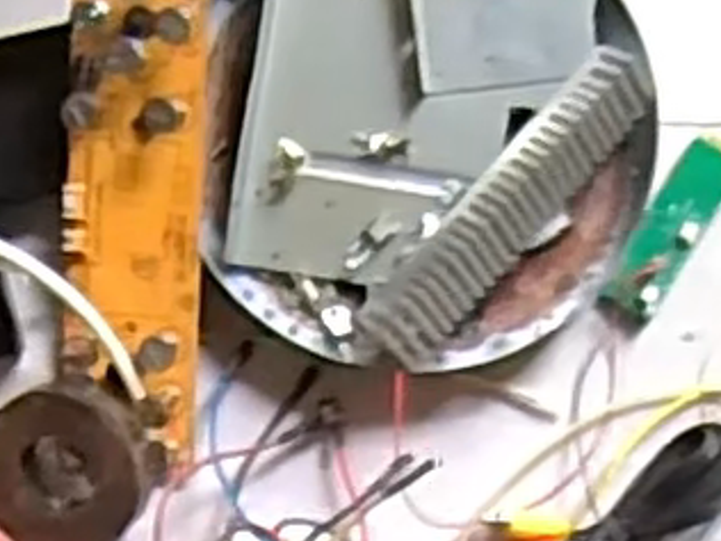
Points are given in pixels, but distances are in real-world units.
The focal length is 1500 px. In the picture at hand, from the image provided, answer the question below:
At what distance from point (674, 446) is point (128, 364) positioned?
0.223 meters

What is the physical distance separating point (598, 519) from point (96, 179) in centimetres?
24.3

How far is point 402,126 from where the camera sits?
61.6 centimetres

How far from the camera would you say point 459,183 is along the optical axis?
614 mm

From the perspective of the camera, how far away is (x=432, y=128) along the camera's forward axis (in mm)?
617

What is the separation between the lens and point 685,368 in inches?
24.57

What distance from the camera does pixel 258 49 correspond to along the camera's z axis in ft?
2.009

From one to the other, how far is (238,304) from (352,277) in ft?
0.158

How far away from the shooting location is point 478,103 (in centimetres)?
61.8

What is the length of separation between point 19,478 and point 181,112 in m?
0.159

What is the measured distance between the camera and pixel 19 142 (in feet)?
2.097

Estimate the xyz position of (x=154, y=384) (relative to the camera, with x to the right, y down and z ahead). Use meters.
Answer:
(-0.082, 0.046, 0.604)

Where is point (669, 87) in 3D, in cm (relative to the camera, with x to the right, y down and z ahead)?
(13.1, -7.7, 63.2)

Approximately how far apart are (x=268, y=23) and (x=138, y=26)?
54mm

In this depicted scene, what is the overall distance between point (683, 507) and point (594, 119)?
0.532 feet

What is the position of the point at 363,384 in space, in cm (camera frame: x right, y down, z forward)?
(0.2, 4.7, 61.9)

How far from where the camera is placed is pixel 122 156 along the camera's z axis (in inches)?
23.55

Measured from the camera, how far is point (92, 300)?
60.3cm
